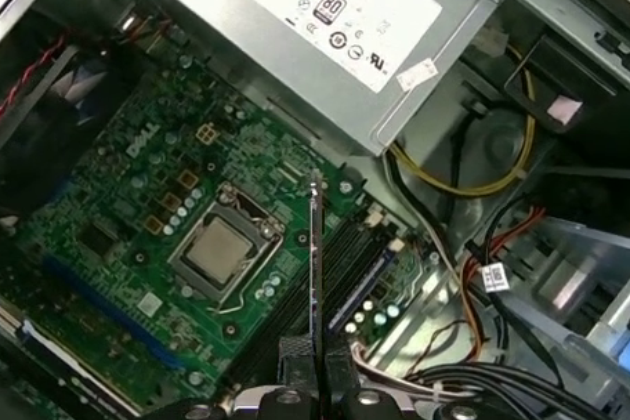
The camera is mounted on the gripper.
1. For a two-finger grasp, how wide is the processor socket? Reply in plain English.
Around 4.8 cm across.
